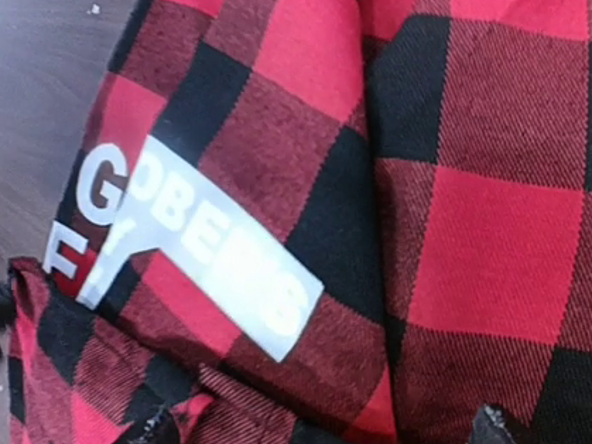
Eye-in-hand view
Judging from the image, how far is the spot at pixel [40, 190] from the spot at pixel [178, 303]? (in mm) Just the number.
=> 157
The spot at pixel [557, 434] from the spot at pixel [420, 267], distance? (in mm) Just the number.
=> 55
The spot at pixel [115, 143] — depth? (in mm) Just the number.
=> 193
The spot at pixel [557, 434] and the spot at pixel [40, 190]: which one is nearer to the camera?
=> spot at pixel [557, 434]
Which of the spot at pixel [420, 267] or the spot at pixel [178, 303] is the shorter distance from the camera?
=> spot at pixel [420, 267]
